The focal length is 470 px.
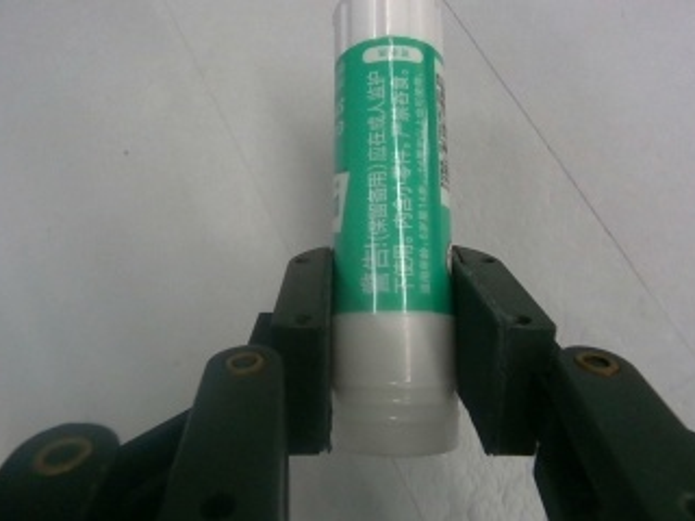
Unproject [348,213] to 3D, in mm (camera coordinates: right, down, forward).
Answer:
(0, -8, 79)

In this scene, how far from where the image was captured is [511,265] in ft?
0.474

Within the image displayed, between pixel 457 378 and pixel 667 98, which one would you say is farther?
pixel 667 98

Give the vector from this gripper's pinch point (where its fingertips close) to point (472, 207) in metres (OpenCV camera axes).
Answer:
(0.030, -0.023, 0.037)

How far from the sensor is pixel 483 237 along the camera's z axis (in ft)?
0.482

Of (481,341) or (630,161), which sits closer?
(481,341)

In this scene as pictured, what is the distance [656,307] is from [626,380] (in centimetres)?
9.6

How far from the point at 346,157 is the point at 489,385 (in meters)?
0.043

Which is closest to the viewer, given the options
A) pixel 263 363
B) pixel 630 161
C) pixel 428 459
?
pixel 263 363

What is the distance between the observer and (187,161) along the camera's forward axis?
156 millimetres

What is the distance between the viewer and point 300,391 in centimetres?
6.8

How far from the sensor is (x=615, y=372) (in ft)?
0.209

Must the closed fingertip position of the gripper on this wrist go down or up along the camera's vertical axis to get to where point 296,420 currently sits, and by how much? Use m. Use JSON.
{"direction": "down", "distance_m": 0.017}

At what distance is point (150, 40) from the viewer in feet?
0.554

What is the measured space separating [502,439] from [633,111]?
137 millimetres

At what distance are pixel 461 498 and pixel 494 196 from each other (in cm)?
9.0

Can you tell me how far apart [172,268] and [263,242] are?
0.096 feet

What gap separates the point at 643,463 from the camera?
0.160ft

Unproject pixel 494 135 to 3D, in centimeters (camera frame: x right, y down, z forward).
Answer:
(4.9, -4.1, 15.6)

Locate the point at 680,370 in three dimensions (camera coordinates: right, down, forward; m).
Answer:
(0.097, 0.032, 0.136)

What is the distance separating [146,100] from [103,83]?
1.8 cm

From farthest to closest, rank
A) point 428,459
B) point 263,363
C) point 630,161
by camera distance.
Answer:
point 630,161
point 428,459
point 263,363

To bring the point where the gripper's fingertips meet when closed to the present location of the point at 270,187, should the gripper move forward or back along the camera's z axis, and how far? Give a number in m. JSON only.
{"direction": "forward", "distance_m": 0.041}

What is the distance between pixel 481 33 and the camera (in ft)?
0.545

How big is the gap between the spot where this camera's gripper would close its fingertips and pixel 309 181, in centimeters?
5.7

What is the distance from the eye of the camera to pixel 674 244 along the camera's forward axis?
0.145 metres
